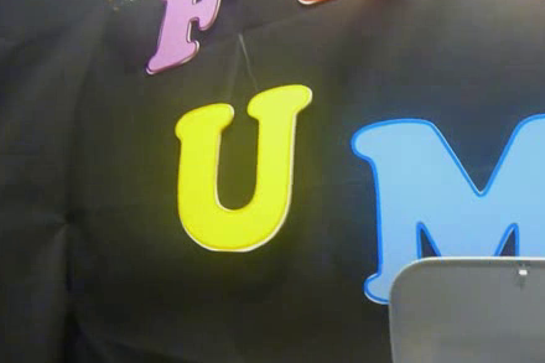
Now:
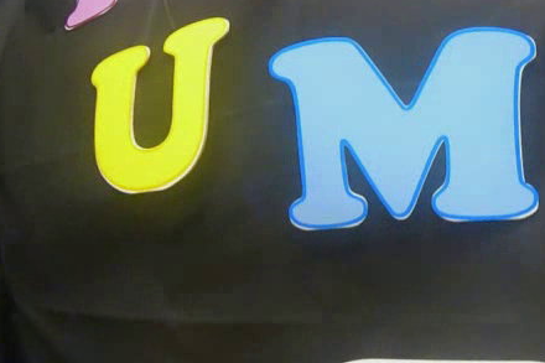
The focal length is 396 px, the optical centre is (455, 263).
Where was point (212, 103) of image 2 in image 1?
[296, 172]
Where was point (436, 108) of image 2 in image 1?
[508, 196]
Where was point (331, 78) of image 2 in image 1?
[410, 160]
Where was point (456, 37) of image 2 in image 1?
[528, 124]
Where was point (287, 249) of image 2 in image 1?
[360, 317]
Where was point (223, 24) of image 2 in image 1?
[306, 93]
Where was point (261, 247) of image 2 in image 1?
[335, 312]
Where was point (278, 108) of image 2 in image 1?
[359, 184]
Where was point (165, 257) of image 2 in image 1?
[239, 311]
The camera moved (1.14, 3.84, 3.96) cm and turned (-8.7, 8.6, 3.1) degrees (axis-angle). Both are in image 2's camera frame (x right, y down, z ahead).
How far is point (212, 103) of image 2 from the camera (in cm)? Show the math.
Match in image 1: (296, 172)
Lens distortion: too large to triangulate
Depth ≈ 44.6 cm
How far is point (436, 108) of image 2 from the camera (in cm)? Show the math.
Match in image 1: (508, 196)
Lens distortion: too large to triangulate
Depth ≈ 46.8 cm
